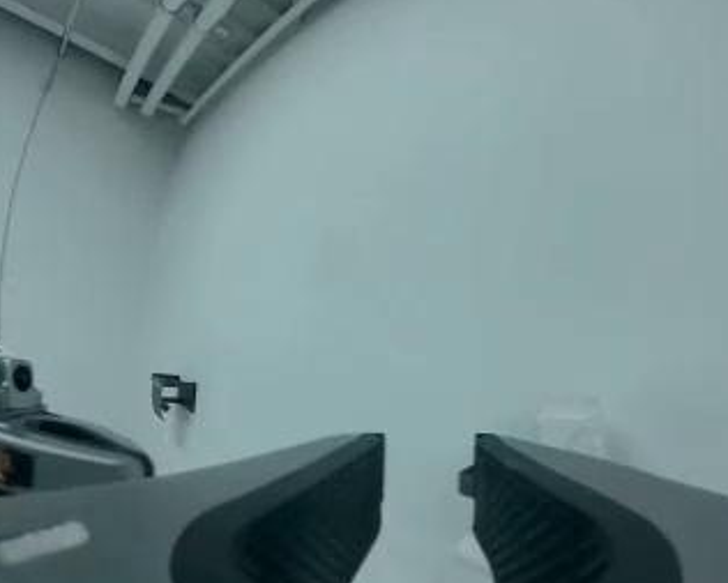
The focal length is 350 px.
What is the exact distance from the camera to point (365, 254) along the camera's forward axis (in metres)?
0.728

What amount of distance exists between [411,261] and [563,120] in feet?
1.198

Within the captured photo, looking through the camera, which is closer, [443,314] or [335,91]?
[443,314]

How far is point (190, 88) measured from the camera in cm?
240.1

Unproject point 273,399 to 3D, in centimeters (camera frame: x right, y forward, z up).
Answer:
(-22.8, 84.8, -26.7)

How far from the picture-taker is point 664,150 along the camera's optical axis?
350 mm

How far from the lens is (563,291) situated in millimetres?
422

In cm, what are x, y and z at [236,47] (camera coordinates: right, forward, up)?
(-95.5, 211.1, 168.7)

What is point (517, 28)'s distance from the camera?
1.919ft

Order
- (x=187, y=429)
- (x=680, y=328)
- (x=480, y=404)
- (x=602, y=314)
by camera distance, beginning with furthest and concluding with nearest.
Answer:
(x=187, y=429) > (x=480, y=404) > (x=602, y=314) > (x=680, y=328)

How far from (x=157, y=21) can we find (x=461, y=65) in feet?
5.884

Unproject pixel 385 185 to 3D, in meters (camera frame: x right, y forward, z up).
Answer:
(0.044, 0.737, 0.232)

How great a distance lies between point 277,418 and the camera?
81.7 centimetres

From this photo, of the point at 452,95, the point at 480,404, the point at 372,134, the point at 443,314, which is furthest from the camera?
the point at 372,134

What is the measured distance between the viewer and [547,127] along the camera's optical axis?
49.3 centimetres

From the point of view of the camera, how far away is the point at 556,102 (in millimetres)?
488

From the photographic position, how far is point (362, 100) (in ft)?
2.955

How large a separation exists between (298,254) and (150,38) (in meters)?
1.790

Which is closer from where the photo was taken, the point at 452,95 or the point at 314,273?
the point at 452,95

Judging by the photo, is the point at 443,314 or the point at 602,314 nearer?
the point at 602,314

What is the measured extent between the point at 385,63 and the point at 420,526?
43.01 inches

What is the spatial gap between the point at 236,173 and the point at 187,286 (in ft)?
1.782

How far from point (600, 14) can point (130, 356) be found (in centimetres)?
280.3
